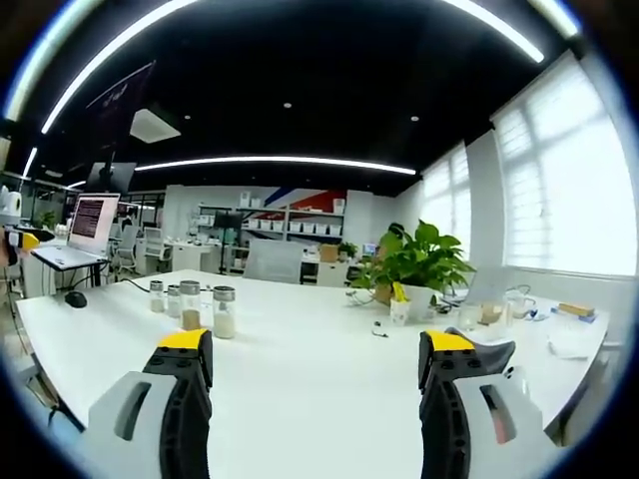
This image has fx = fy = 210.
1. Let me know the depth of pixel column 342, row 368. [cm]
Somewhere near 36.6 centimetres.
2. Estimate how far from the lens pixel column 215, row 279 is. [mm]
About 1064 millimetres from the camera.
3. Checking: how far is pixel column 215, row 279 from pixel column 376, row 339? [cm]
Somewhere around 91.8 centimetres.
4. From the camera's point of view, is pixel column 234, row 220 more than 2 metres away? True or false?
True.
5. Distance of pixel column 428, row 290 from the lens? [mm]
648 millimetres from the camera.
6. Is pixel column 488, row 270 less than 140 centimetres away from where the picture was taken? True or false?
True.
